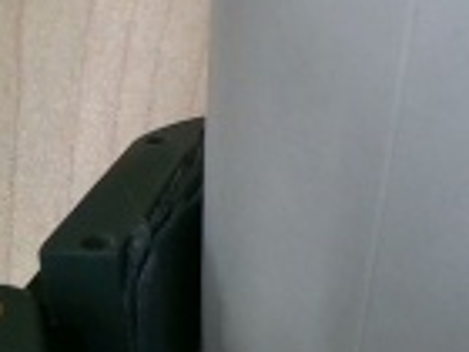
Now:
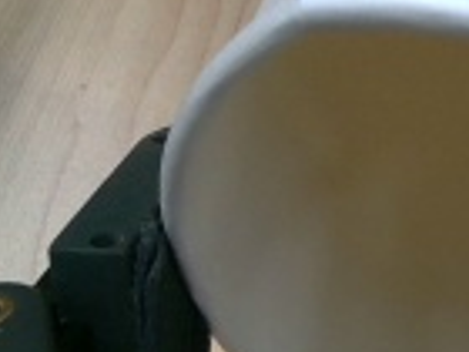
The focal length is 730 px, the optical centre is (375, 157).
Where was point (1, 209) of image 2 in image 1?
out of view
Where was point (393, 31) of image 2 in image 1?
out of view
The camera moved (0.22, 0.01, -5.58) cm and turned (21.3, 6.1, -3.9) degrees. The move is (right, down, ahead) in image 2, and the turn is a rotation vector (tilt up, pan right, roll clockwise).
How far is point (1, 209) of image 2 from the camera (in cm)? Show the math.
Match in image 1: out of view, so can't triangulate
Estimated depth: about 20.0 cm
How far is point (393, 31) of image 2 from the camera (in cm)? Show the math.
Match in image 1: out of view, so can't triangulate
Estimated depth: about 5.6 cm
